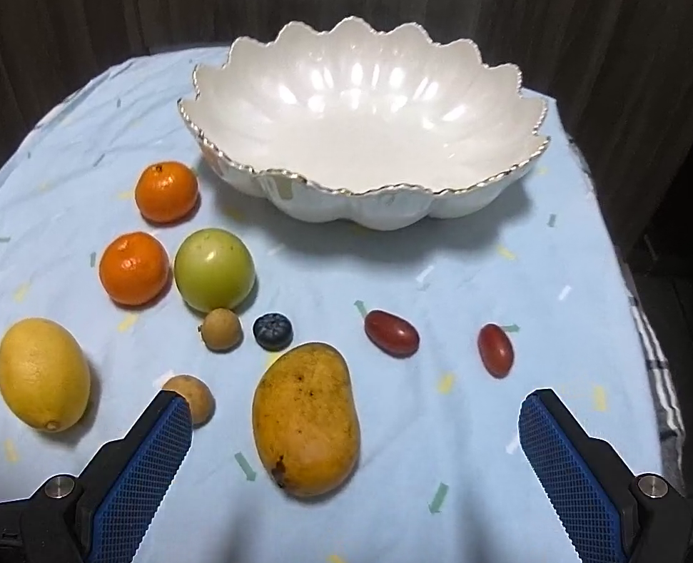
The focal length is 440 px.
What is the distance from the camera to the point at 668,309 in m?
0.67

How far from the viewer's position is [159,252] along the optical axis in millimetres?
253

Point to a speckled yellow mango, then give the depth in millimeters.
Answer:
[307, 417], 184 millimeters

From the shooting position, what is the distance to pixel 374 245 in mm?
296

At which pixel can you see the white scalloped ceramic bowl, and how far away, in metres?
(509, 174), 0.242 metres

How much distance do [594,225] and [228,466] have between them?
308 mm

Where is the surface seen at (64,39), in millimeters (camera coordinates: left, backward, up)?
(539, -616, 454)

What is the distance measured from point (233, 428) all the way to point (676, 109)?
0.84 meters

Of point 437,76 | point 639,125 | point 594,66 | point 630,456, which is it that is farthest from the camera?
point 639,125

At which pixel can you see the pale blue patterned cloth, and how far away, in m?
(420, 534), 0.179 m

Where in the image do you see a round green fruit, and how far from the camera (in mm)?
(213, 270), 235 mm

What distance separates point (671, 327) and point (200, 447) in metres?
0.81

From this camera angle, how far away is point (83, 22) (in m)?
0.59

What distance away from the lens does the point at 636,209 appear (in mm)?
758

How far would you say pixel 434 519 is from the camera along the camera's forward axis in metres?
0.18

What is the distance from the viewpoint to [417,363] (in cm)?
24.0

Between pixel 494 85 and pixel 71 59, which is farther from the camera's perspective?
pixel 71 59

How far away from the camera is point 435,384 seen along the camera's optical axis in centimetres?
23.0

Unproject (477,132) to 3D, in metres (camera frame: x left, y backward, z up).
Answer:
(-0.116, -0.364, 0.132)

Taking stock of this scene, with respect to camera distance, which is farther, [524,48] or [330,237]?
[524,48]

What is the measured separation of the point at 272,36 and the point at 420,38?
0.33 metres
